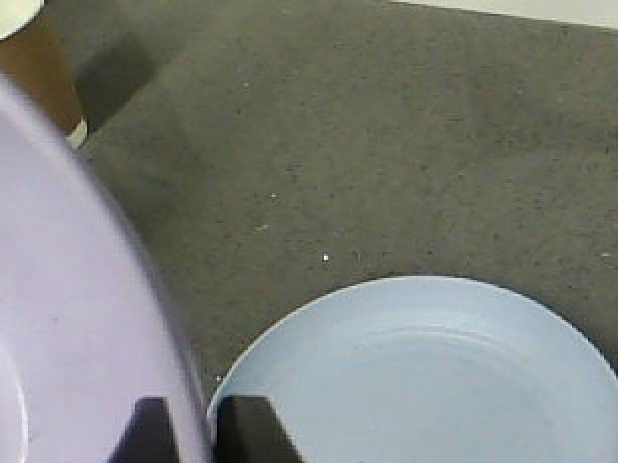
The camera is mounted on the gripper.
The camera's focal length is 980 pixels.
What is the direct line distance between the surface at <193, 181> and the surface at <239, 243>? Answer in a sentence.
Between the surface at <193, 181> and the surface at <239, 243>, the distance is 8.5 cm.

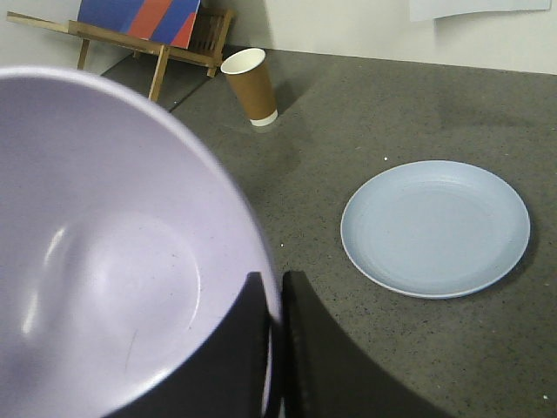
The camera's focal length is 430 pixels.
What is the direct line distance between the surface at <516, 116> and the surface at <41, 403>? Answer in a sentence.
Between the surface at <516, 116> and the surface at <41, 403>, the distance is 72.3 cm.

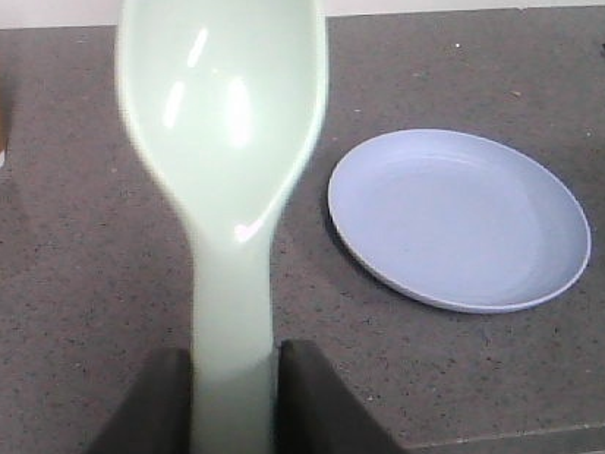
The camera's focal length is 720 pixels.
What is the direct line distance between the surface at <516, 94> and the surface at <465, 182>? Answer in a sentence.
Between the surface at <516, 94> and the surface at <465, 182>, the distance is 18.7 cm.

